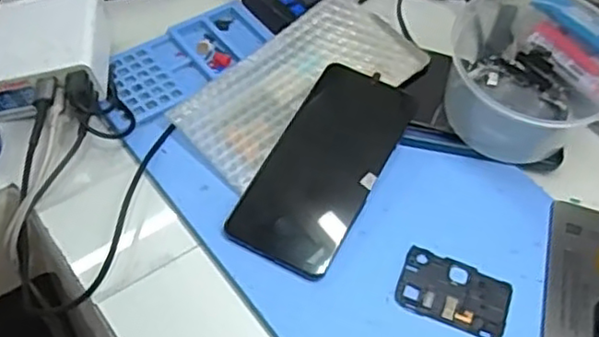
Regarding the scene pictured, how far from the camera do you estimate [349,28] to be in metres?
0.510

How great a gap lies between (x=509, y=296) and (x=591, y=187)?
0.407 ft

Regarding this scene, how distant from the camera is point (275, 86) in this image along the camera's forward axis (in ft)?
1.590

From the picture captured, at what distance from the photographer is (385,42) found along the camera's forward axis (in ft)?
1.674

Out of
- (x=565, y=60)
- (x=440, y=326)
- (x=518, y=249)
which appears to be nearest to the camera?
(x=440, y=326)

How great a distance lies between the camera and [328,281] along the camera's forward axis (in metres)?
0.415

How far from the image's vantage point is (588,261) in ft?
1.449

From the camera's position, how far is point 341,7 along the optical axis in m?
0.518

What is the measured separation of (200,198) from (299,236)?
0.073 meters

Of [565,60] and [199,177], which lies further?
[565,60]

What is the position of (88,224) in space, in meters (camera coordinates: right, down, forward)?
(-0.141, 0.037, 0.436)

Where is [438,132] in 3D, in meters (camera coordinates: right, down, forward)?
(0.103, -0.027, 0.496)

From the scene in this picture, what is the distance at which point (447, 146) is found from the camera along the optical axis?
0.488 meters

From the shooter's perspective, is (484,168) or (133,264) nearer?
(133,264)

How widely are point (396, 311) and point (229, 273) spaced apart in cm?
10.6

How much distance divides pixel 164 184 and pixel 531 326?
254mm

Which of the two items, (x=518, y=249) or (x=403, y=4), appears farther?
(x=403, y=4)

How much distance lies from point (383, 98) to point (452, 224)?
0.333 ft

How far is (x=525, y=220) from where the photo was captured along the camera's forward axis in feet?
1.512

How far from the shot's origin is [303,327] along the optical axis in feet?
1.287

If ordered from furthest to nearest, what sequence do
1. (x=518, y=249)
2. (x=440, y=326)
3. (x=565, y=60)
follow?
(x=565, y=60) > (x=518, y=249) > (x=440, y=326)

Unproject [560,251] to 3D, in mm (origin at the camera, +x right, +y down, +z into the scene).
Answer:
(175, 56, 445)

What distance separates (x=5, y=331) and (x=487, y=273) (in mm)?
929
